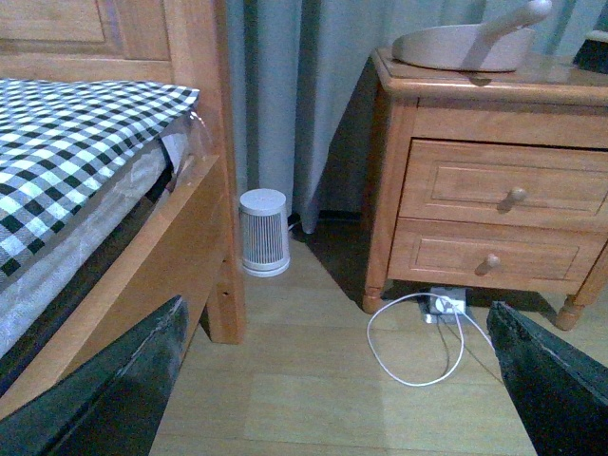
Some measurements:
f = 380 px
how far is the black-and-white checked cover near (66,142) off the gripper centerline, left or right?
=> 18.8 cm left
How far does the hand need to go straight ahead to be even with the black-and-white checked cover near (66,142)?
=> About 20.4 cm
